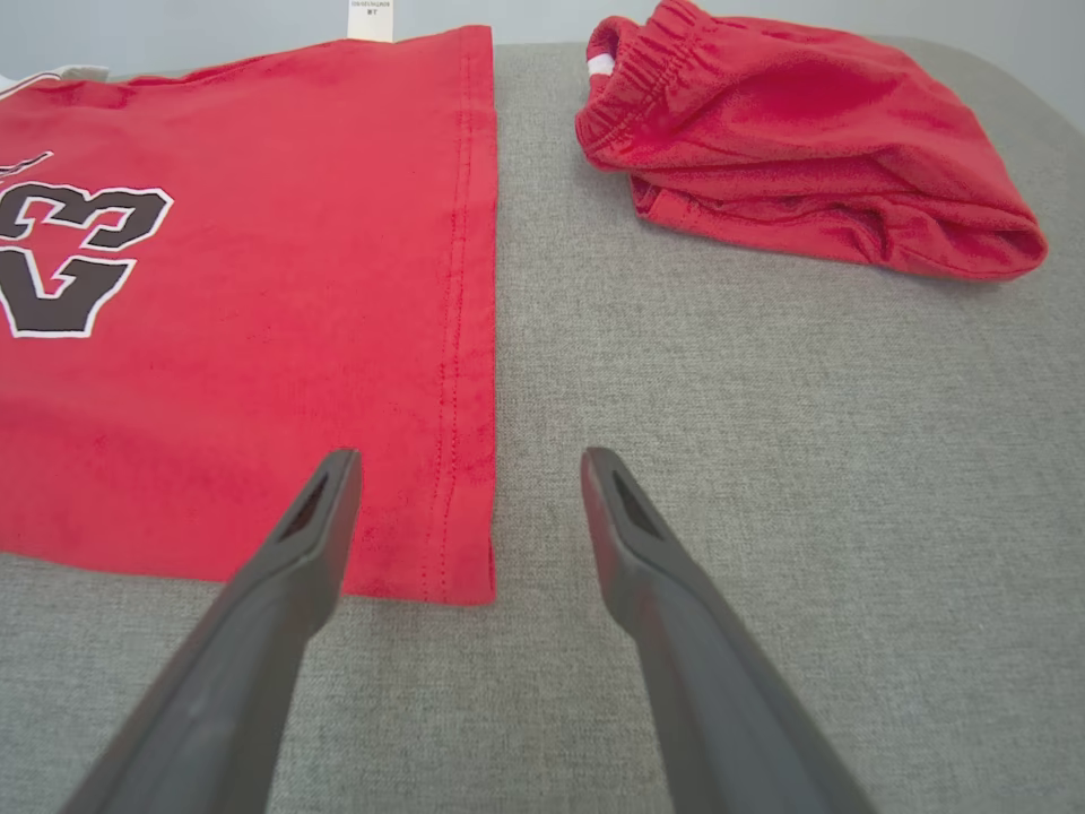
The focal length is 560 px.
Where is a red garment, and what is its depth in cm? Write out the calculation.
Pixel: (797, 148)
Opposite edges: (590, 97), (1011, 183)
Apparent size = sqrt((1011 - 590)^2 + (183 - 97)^2) = 430 px
Physical size: about 15.1 cm
Distance from the camera = focal length * physical size / apparent size = 560 * 15.1 / 430 = 19.7 cm
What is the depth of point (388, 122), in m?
0.27
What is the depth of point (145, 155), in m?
0.26
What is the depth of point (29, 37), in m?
0.48
